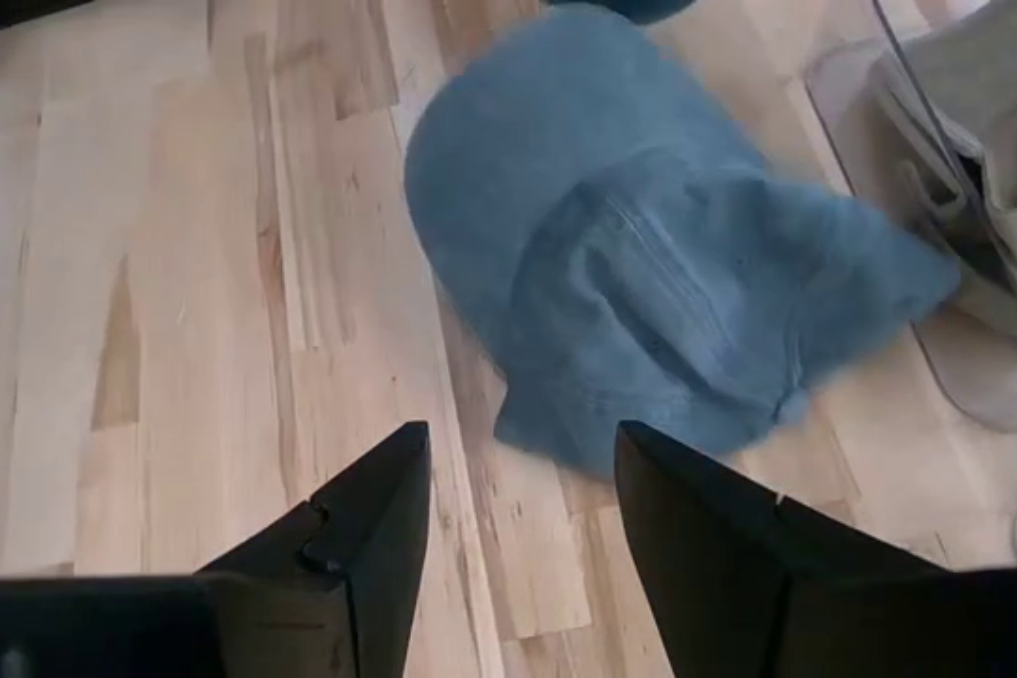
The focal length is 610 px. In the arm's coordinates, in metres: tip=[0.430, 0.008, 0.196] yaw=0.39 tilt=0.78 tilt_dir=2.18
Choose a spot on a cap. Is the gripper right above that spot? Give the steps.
Cap: pixel (671, 283)
Going straight down, the gripper lands at: (585, 537)
Error right in the picture ~ 0.048 m
Error up in the picture ~ 0.103 m
Picture right, in the arm's axes = (cos(yaw), sin(yaw)) = (cos(0.39), sin(0.39)) = (0.925, 0.380)
Picture up, in the arm's axes = (-sin(yaw), cos(yaw)) = (-0.380, 0.925)
Move = error right * picture right + error up * picture up = 0.048 * (0.925, 0.380) + 0.103 * (-0.380, 0.925) = (0.005, 0.114) m
Target = tip + move = (0.430, 0.008) + (0.005, 0.114) = (0.435, 0.122) m
Length of the move = sqrt(0.005**2 + 0.114**2) = 0.114 m
Lined up (within 0.02 m)? 0.114 >= 0.02, so no
